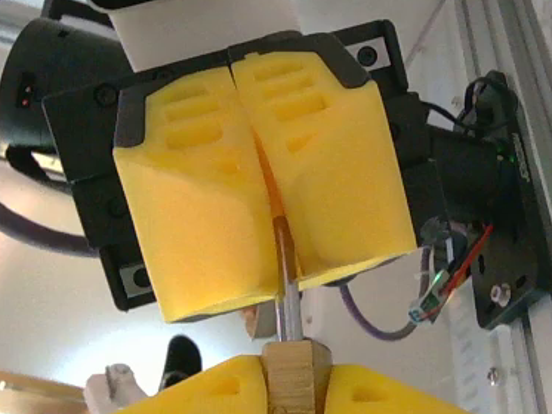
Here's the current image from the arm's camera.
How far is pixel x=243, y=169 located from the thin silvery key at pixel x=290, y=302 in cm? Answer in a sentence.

The distance from pixel x=243, y=169 to the thin silvery key at pixel x=290, y=302 is 2.2 centimetres.

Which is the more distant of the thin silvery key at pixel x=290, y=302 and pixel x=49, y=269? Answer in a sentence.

Between pixel x=49, y=269 and the thin silvery key at pixel x=290, y=302, the one that lies farther from the camera is pixel x=49, y=269.

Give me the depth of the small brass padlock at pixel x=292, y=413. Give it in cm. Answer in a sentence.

Looking through the camera, the small brass padlock at pixel x=292, y=413 is about 8.0 centimetres away.

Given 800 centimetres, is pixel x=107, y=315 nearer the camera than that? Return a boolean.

True

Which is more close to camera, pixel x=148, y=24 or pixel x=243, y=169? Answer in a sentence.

Of the two, pixel x=148, y=24 and pixel x=243, y=169, the one nearest the camera is pixel x=243, y=169.

